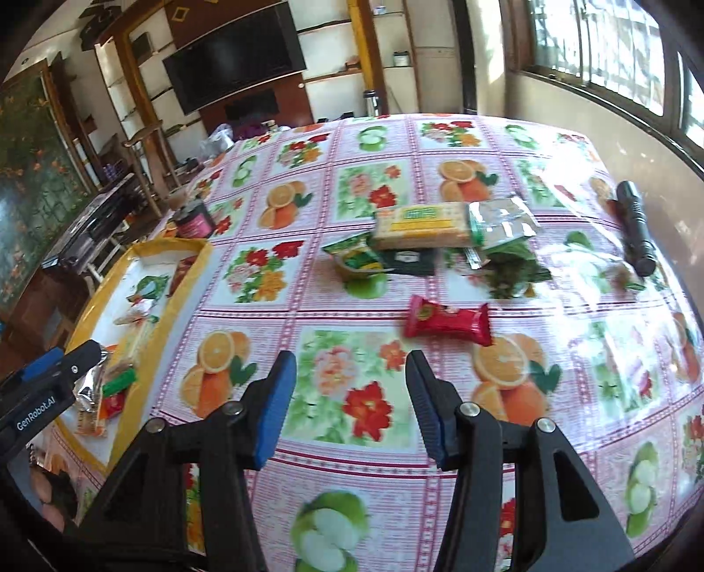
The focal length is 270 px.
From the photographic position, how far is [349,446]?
15.8cm

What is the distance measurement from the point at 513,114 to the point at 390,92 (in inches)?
37.79

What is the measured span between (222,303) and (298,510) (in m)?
0.215

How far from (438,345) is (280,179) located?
1.094 ft

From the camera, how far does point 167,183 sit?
4.221 ft

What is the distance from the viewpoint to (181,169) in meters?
2.117

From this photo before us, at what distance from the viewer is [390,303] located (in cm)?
22.6

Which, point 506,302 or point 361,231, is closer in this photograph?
point 506,302

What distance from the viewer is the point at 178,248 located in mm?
316

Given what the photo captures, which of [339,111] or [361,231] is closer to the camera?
[361,231]

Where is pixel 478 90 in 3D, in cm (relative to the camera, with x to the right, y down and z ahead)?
(87.6, -135.5, 130.7)

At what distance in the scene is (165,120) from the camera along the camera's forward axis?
1854 millimetres

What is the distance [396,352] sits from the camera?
197mm

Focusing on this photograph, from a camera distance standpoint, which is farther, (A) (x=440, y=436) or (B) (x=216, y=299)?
(B) (x=216, y=299)

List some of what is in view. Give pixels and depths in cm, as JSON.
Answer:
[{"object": "table", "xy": [360, 185], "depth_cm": 33.2}, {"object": "leafy green wrapper", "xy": [510, 269], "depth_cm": 20.5}, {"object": "dark flat sachet", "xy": [406, 260], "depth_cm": 24.4}, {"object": "silver-and-green pack", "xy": [501, 220], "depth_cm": 23.3}, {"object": "red bar", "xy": [446, 319], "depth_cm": 18.7}, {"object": "green cup-shaped snack", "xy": [356, 262], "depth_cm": 23.4}]

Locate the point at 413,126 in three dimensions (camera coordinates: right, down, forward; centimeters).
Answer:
(10.4, -26.5, 37.2)

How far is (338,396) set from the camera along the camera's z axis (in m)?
0.183

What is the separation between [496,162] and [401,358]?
0.289m
